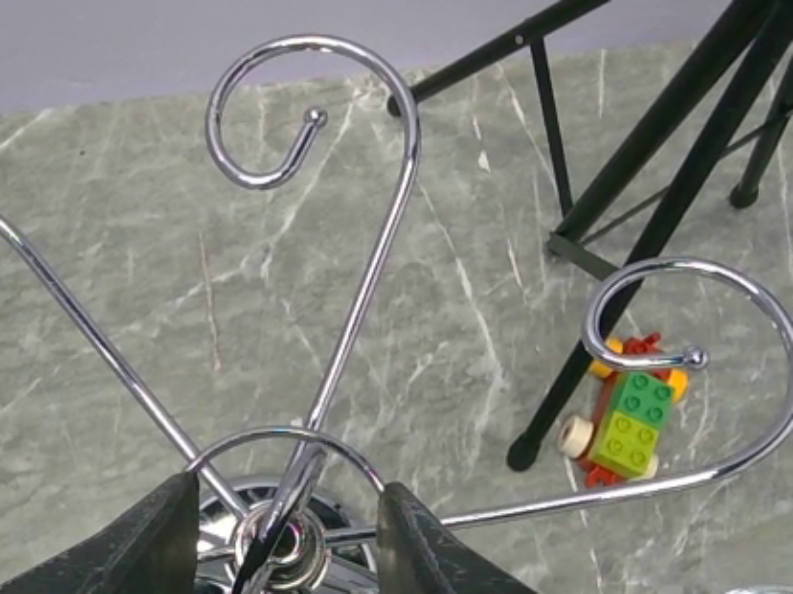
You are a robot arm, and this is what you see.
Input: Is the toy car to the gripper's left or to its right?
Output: right
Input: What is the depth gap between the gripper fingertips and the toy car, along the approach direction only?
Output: 200 mm
